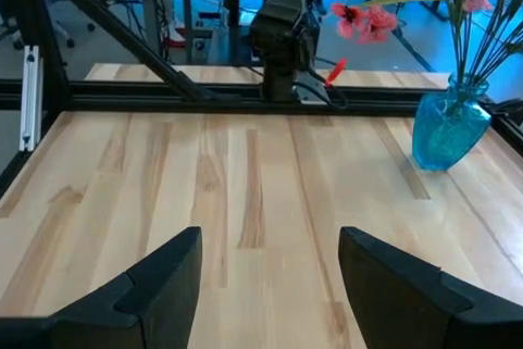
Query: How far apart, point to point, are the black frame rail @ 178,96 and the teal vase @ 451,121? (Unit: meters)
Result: 0.407
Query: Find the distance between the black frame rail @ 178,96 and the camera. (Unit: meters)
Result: 0.593
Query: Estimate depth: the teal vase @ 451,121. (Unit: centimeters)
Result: 44.3
